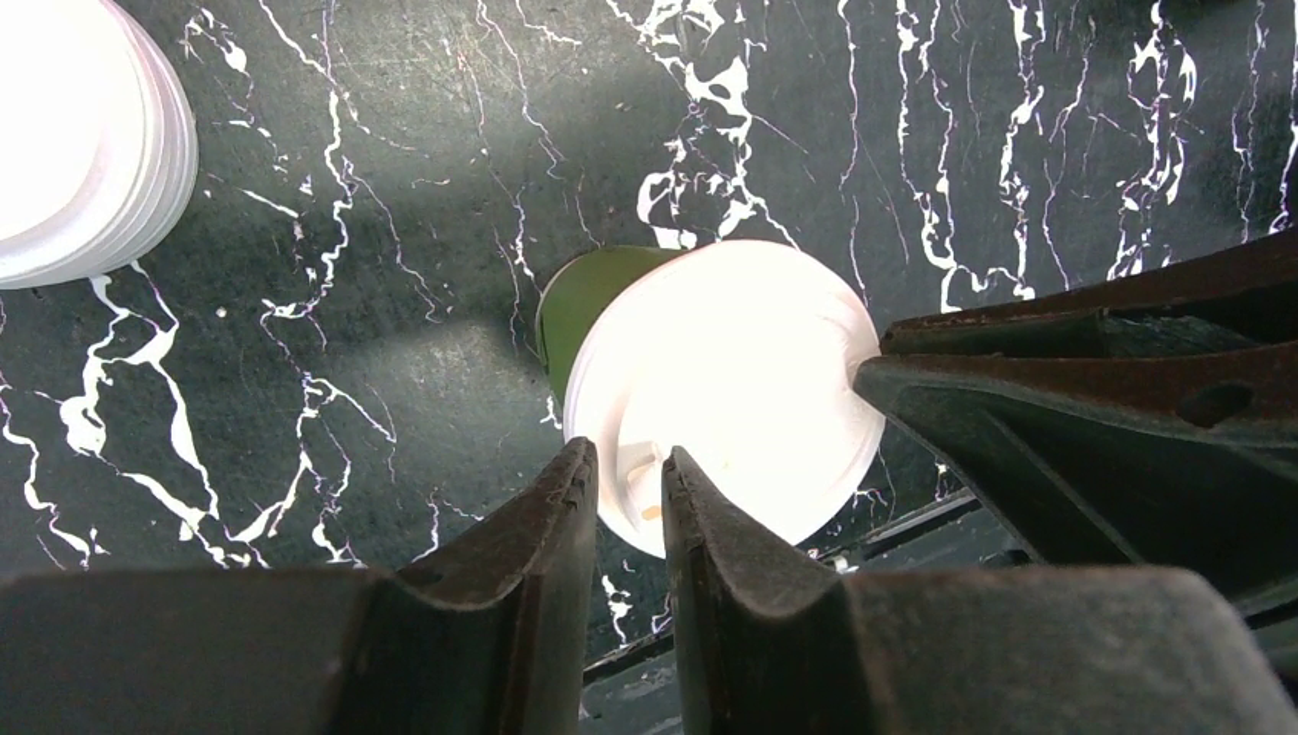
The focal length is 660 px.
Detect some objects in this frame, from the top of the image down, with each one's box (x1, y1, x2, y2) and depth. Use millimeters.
1. stack of white lids: [0, 0, 197, 288], 164 mm
2. green cup: [536, 247, 689, 406], 231 mm

